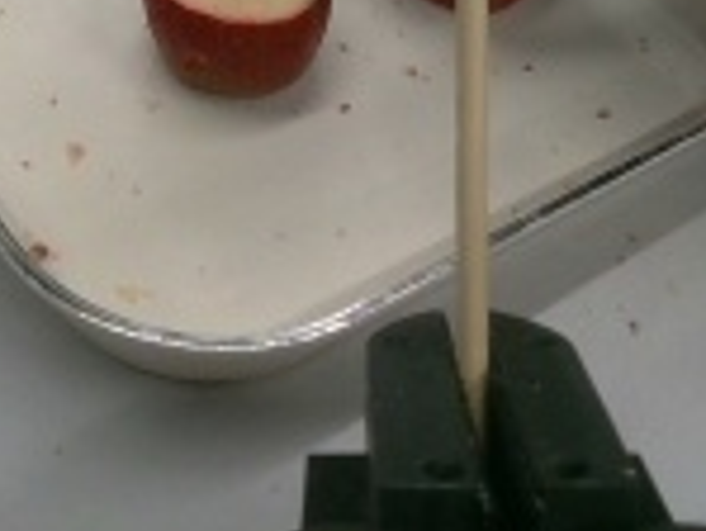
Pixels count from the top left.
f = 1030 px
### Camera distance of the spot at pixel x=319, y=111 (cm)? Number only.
17.0

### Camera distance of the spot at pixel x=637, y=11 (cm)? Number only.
20.6

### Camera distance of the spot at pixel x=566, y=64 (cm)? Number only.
19.1

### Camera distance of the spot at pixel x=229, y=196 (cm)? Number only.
15.6

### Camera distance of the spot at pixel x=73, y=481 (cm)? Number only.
12.5

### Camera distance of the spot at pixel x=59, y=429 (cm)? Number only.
12.9

